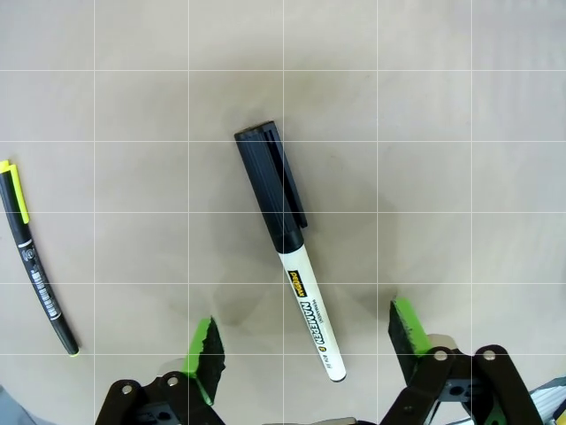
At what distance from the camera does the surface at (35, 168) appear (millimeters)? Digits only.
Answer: 131
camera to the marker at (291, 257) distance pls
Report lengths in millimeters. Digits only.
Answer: 131
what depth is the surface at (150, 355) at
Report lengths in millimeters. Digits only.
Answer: 172
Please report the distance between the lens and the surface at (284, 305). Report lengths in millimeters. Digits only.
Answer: 151
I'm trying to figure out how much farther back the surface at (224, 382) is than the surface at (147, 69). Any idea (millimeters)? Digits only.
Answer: 64
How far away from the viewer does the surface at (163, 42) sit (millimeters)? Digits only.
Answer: 108
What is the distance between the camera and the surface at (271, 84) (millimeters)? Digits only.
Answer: 114
